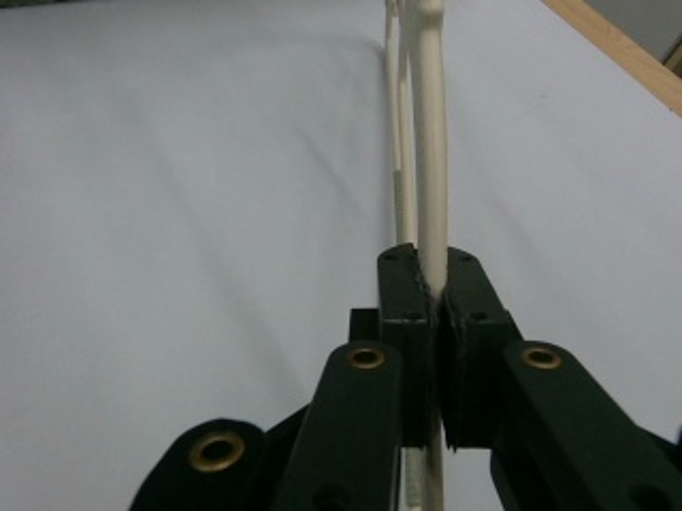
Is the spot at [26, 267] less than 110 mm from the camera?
no

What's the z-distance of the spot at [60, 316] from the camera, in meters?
Looks like 0.188 m.

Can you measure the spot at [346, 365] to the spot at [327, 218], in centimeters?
I get 16.2 cm.

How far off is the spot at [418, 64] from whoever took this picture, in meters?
Depth: 0.083 m.

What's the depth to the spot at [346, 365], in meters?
Depth: 0.072 m.

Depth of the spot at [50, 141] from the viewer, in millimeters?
235 mm.

